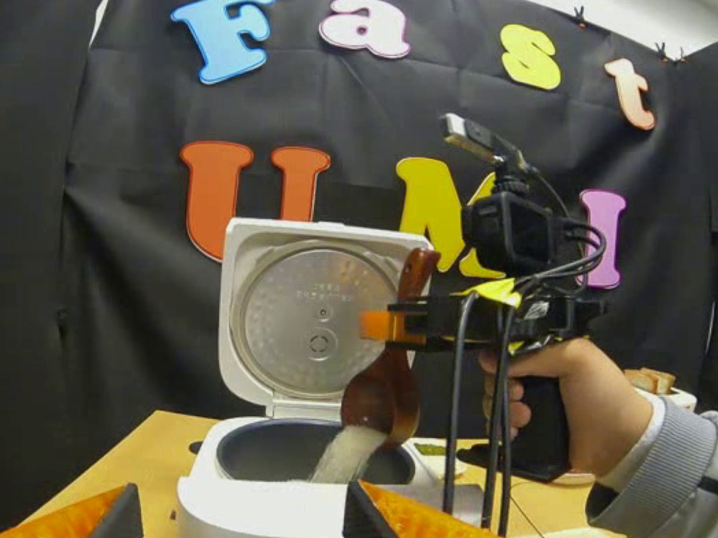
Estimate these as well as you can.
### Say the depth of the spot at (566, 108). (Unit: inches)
Somewhere near 39.0 inches.

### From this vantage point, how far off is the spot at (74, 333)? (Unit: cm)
77.7 centimetres or so.

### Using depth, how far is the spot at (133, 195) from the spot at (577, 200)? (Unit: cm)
approx 104.2 centimetres

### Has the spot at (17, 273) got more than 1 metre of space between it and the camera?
nope

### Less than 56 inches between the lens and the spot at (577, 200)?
yep

